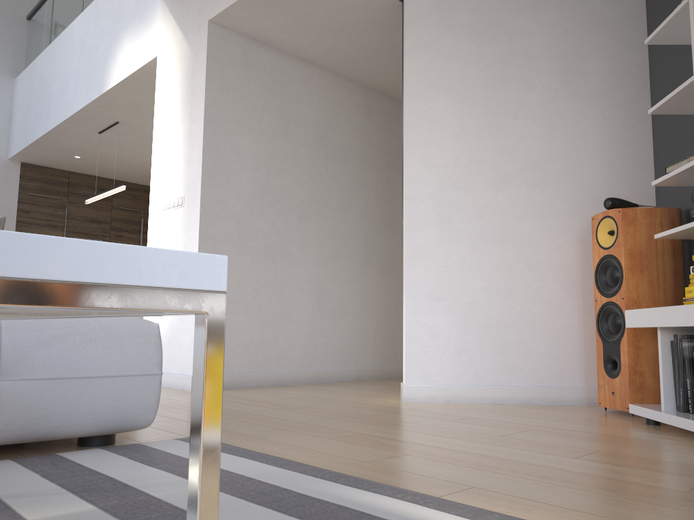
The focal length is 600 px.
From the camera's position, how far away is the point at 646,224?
9.67 feet

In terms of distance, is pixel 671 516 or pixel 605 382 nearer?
pixel 671 516

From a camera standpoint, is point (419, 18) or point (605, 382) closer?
point (605, 382)

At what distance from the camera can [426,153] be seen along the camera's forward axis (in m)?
3.51

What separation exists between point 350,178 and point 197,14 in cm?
168

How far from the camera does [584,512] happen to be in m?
1.30

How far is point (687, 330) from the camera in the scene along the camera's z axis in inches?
99.8

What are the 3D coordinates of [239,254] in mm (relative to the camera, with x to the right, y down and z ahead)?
(-744, -40, 4164)

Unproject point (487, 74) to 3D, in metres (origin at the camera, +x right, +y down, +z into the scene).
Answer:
(0.83, -1.10, 3.56)

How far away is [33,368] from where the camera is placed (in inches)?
69.2

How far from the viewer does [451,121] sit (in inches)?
139

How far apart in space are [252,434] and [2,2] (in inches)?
309

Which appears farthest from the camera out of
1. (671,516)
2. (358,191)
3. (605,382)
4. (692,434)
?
(358,191)

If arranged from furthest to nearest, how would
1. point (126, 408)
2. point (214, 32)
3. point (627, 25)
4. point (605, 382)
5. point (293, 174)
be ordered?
point (293, 174) > point (214, 32) > point (627, 25) > point (605, 382) > point (126, 408)

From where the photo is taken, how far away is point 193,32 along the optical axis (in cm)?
428

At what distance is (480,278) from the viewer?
3418mm

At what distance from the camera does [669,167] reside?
2664 mm

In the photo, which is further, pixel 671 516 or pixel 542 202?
pixel 542 202

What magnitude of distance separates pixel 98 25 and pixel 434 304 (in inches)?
173

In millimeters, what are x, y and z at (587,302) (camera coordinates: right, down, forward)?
(1354, 239, 3388)

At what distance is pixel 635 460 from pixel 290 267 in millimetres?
2974

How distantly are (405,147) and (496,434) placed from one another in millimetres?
1816

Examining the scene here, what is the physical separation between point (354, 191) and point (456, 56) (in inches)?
65.4
